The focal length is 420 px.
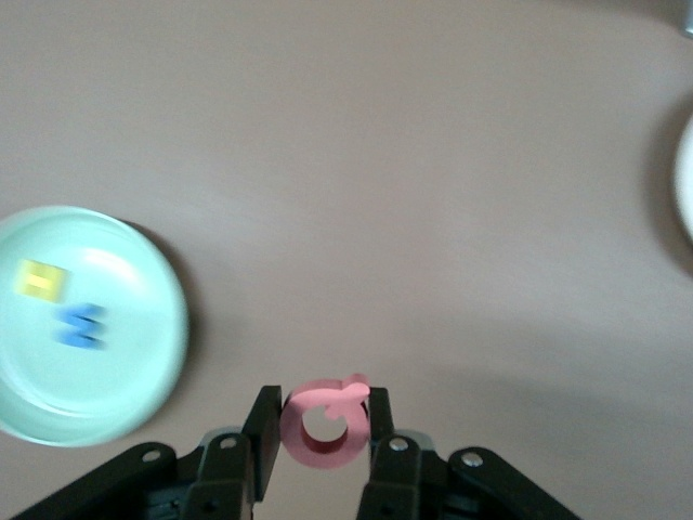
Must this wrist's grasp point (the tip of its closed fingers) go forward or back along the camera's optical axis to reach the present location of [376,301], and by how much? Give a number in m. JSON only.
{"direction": "forward", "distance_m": 0.203}

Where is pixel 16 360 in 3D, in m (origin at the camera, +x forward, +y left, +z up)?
(0.369, 0.295, -0.085)

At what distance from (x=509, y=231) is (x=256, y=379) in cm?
25.7

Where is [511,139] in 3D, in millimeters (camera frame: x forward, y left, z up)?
(368, -142, 110)

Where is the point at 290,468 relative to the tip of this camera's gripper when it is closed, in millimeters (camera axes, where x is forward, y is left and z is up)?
(201, 41, -116)

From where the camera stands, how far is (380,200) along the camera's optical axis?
0.370 metres

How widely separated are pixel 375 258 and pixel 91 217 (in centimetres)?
24.6

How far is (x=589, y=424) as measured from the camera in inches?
14.19

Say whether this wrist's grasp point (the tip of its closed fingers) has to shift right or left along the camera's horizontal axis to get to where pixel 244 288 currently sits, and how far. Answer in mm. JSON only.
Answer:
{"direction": "left", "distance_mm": 83}

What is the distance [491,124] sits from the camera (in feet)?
1.209

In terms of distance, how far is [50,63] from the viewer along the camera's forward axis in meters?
0.381

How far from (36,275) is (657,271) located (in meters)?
0.545

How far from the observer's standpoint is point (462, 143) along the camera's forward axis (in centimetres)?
36.9

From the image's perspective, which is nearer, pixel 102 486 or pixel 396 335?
pixel 102 486

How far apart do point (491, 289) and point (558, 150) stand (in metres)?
0.136

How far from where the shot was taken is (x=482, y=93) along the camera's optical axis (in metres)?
0.369

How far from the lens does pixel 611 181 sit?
0.364 metres

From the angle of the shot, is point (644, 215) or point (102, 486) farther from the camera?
point (644, 215)

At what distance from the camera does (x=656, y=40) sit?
1.201 feet

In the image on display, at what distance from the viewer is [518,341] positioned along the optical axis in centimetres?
36.3

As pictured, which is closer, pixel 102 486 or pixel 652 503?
pixel 102 486

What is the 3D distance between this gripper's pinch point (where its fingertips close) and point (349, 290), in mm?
208

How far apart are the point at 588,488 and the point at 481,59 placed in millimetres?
386

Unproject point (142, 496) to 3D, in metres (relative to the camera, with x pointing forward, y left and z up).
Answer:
(0.100, 0.050, -0.056)

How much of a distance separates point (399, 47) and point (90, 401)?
41.5 centimetres
